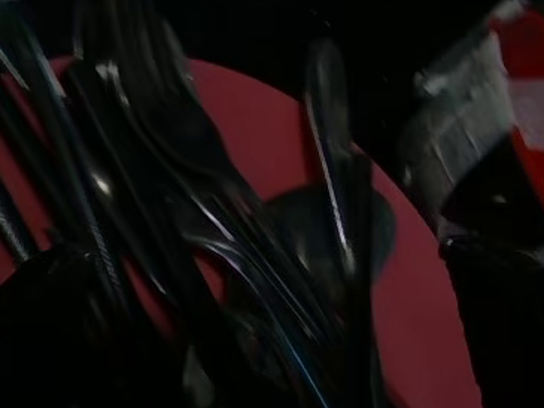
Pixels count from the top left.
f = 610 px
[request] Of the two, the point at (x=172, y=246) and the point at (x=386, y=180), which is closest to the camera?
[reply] the point at (x=172, y=246)
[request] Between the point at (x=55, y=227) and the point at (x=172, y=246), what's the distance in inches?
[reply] 1.0 inches
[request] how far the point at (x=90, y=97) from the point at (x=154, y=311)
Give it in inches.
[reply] 2.0 inches
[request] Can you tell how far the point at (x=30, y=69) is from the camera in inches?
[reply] 5.1 inches
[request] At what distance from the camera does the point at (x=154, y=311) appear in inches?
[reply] 5.3 inches
